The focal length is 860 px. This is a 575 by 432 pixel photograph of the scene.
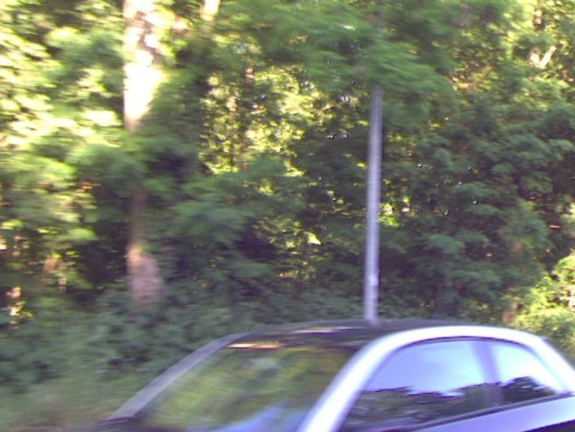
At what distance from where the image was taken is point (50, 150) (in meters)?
11.0

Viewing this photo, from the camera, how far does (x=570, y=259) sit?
1953 centimetres

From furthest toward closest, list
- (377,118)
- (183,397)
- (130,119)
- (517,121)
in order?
1. (517,121)
2. (377,118)
3. (130,119)
4. (183,397)

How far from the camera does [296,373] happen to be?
3.78 m

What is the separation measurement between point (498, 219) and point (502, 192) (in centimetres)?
131

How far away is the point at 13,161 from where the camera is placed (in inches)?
420

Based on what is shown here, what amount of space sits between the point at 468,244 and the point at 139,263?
8.54 m

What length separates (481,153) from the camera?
1488 cm

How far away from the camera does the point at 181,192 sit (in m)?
10.9

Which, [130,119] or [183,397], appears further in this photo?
[130,119]

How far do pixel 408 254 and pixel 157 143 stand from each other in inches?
373

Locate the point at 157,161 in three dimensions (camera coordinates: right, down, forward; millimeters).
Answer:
(-1598, -632, 10721)

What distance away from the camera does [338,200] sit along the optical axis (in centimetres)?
1795

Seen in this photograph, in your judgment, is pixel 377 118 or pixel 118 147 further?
pixel 377 118

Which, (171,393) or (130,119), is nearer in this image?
(171,393)

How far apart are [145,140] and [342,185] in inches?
218

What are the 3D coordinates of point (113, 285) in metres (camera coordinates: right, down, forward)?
(-2.23, 0.87, 11.14)

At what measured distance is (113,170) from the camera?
31.6 feet

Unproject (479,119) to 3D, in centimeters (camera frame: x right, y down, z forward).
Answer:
(341, -162, 1540)

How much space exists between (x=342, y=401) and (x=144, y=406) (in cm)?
129

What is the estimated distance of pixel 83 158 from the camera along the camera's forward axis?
32.2 feet

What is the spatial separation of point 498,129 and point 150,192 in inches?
300

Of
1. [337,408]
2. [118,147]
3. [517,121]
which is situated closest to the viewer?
[337,408]
